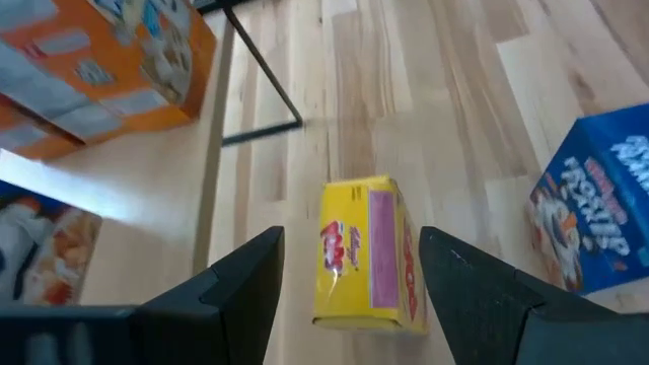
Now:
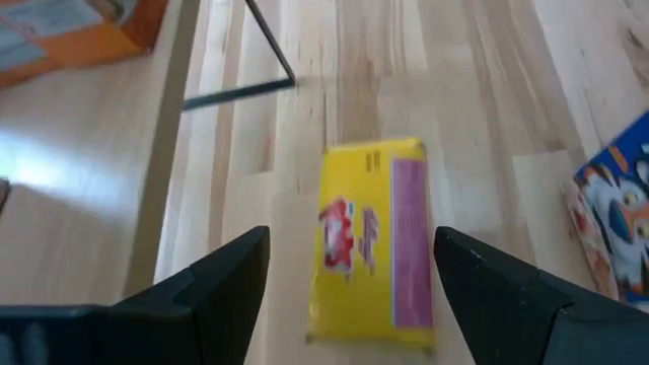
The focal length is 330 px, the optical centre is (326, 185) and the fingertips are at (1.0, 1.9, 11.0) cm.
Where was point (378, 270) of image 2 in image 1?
[361, 269]
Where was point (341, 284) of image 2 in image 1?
[335, 280]
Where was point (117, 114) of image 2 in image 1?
[175, 165]
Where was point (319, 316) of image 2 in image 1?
[322, 304]
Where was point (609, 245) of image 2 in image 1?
[556, 252]
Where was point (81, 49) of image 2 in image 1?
[150, 121]
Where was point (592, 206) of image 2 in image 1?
[543, 220]
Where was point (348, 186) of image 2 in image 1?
[339, 211]
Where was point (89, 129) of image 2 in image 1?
[155, 177]
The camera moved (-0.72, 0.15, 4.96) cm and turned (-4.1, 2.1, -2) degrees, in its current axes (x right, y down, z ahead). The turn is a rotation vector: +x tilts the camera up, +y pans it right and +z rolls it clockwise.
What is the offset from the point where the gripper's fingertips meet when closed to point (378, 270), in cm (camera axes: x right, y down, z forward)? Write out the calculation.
Match in image 1: (361, 269)
Lens distortion: small
With the camera's turn undone = (361, 269) rotated by (4.1, -2.1, 2) degrees = (346, 245)
Disparity in x = 346 - 378 = -32 px
Pixels from centre = 346 - 326 = 20 px
Depth = (focal length * move right - pixels from centre * move ahead) / disparity = (330 * (-0.72) - 20 * 4.96) / (-32) = (-237.6 - 99.2) / (-32) = -336.8 / (-32) = 10.5 cm
Right of the camera = (x - centre x) * depth / focal length = (378 - 326) * 10.5 / 330 = 1.7 cm
Down from the camera = (y - centre y) * depth / focal length = (270 - 185) * 10.5 / 330 = 2.7 cm
Offset = (right, down, depth) - fingertips = (1.7, 2.7, 10.5) - (1.0, 1.9, 11.0) = (0.7, 0.8, -0.5) cm
Would closing now pinch that exact spot? yes
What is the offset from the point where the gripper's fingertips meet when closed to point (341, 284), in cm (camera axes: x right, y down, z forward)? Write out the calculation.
Match in image 1: (335, 280)
Lens distortion: small
With the camera's turn undone = (335, 280) rotated by (4.1, -2.1, 2) degrees = (320, 255)
Disparity in y = 255 - 284 = -29 px
Pixels from centre = 255 - 185 = 70 px
Depth = (focal length * move down - pixels from centre * move ahead) / disparity = (330 * 0.15 - 70 * 4.96) / (-29) = (49.5 - 347.2) / (-29) = -297.7 / (-29) = 10.3 cm
Right of the camera = (x - centre x) * depth / focal length = (341 - 326) * 10.3 / 330 = 0.5 cm
Down from the camera = (y - centre y) * depth / focal length = (284 - 185) * 10.3 / 330 = 3.1 cm
Offset = (right, down, depth) - fingertips = (0.5, 3.1, 10.3) - (1.0, 1.9, 11.0) = (-0.5, 1.2, -0.7) cm
Would closing now pinch that exact spot? yes
